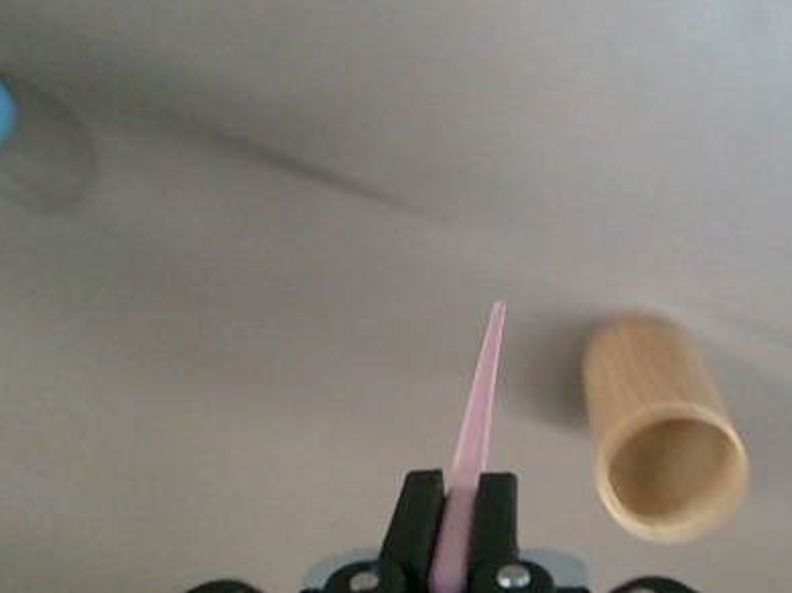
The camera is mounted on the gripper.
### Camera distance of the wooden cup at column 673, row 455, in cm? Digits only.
49.2

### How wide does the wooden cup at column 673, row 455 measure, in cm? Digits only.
7.4

